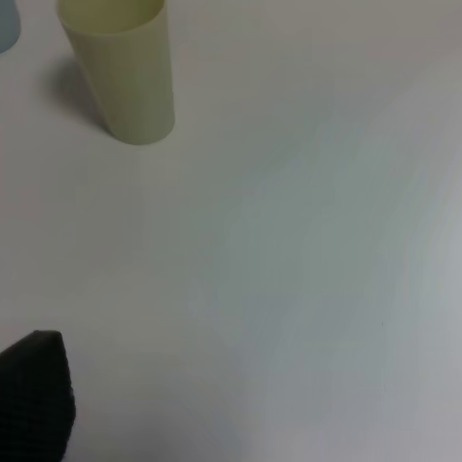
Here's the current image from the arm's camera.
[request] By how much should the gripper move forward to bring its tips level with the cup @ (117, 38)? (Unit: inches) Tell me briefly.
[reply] Along the gripper's pointing direction, the cup @ (117, 38) lies ahead of the fingertips by 11.4 inches.
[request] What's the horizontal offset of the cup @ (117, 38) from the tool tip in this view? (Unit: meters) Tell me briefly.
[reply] Taken left-right from the claw, the cup @ (117, 38) is located 0.110 meters left.
